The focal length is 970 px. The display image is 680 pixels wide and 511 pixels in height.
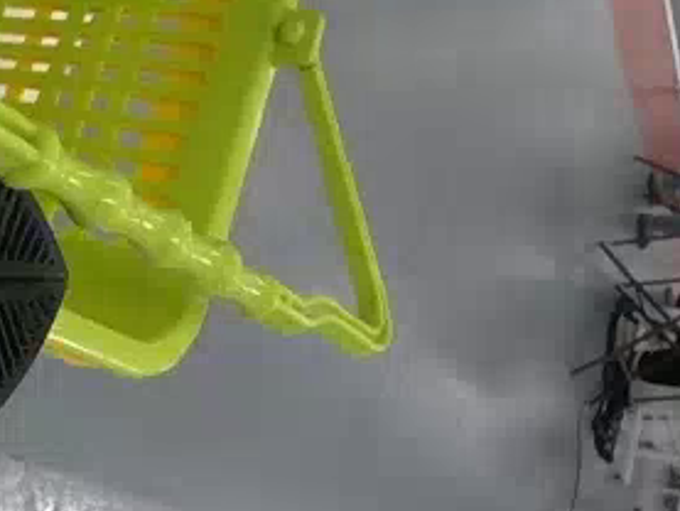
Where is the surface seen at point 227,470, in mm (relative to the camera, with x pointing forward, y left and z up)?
(2009, 234, -449)

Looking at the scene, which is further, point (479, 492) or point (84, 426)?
point (479, 492)

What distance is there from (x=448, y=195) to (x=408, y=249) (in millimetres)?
309

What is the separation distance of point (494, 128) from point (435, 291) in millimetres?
664

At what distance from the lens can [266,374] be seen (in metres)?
2.11

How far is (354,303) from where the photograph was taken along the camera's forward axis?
8.026 feet

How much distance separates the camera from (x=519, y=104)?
11.310 ft

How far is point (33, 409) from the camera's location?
1.51 metres

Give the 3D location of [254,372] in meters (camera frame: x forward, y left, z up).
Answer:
(2.061, 0.182, -0.250)

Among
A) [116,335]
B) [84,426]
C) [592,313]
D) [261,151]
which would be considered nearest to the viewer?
[116,335]

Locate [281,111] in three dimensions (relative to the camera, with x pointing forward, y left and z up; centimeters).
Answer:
(206.2, 12.4, 30.4)

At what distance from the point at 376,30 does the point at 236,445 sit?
3.545 ft

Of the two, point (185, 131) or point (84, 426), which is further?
point (84, 426)

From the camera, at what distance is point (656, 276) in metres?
5.65

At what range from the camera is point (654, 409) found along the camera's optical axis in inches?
232.17

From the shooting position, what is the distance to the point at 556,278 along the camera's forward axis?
13.364 ft

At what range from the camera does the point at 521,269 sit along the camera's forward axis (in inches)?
143.42

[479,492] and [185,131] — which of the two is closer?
[185,131]

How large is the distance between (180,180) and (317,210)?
188.5cm

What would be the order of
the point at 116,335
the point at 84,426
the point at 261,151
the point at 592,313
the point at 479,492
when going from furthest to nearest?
the point at 592,313 → the point at 479,492 → the point at 261,151 → the point at 84,426 → the point at 116,335

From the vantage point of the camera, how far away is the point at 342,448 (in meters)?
2.47

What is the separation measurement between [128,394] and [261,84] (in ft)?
4.71

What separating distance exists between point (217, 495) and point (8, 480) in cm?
58.5
